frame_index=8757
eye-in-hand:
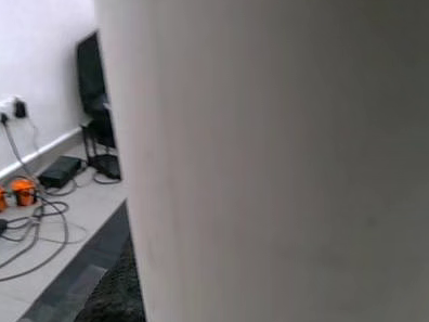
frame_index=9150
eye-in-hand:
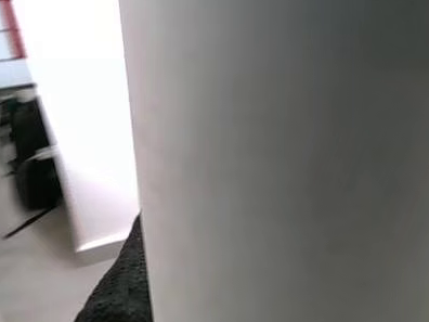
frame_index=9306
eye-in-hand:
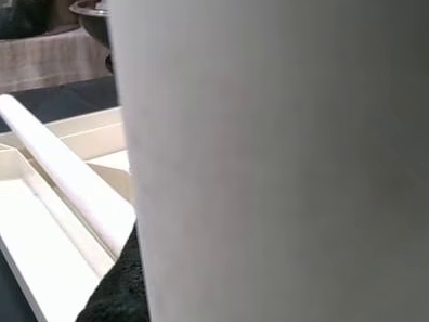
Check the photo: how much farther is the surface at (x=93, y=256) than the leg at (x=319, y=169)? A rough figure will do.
By about 275 mm.
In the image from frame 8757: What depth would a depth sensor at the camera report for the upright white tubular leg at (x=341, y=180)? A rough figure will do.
About 48 mm.
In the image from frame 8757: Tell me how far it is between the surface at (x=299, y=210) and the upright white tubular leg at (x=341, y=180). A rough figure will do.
About 6 mm.
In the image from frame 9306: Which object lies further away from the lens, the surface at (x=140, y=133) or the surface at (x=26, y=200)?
The surface at (x=26, y=200) is deeper.
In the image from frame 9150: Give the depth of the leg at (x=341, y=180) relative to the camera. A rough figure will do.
I'd say 47 mm.
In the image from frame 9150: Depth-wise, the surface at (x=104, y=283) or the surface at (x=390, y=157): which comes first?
Pretty sure it's the surface at (x=390, y=157).
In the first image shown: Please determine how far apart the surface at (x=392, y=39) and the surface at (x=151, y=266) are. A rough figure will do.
Just about 42 mm.
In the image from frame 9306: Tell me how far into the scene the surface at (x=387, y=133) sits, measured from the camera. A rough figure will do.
46 mm or so.
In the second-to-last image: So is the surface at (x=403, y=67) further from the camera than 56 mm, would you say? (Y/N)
N
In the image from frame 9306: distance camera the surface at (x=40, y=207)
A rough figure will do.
I'd estimate 390 mm.
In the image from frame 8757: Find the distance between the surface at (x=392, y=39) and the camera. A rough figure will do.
Somewhere near 44 mm.
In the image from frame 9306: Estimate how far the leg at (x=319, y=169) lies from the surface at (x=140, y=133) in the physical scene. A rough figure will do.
Just about 24 mm.
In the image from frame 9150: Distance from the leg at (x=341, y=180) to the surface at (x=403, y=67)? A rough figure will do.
Around 13 mm, point to point.
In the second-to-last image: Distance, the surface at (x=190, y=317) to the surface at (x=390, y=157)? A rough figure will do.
I get 36 mm.
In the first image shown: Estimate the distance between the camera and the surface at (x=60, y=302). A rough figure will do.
Maybe 306 mm.
